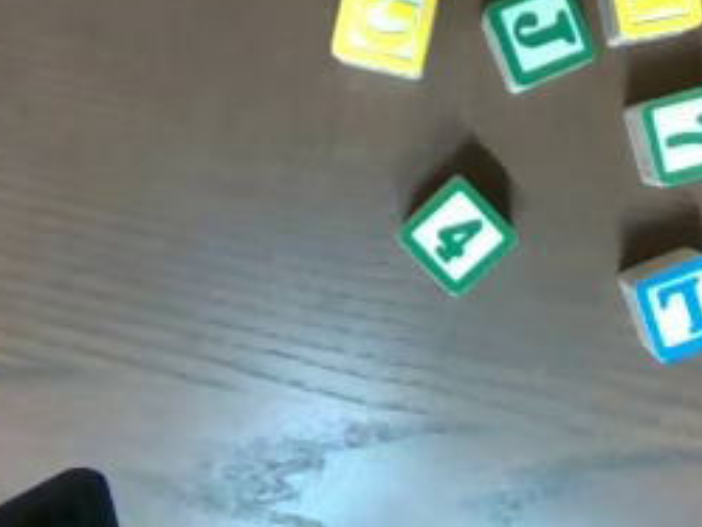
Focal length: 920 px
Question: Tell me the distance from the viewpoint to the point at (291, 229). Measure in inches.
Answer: 14

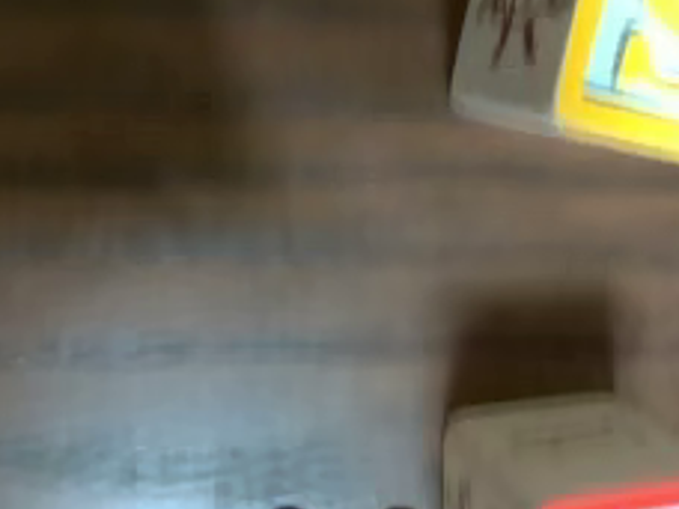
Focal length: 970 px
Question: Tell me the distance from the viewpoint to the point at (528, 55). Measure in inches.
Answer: 5

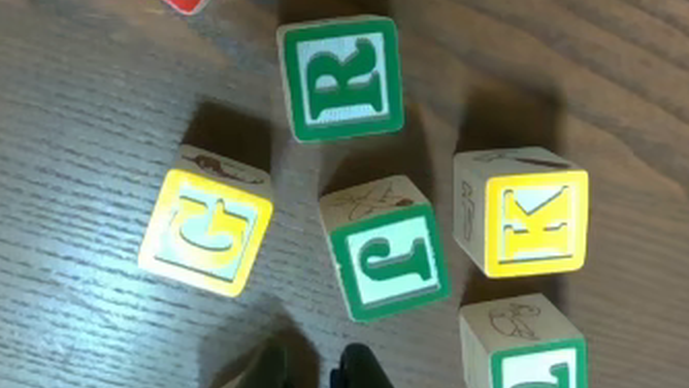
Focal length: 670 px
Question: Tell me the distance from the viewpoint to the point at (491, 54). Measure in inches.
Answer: 8

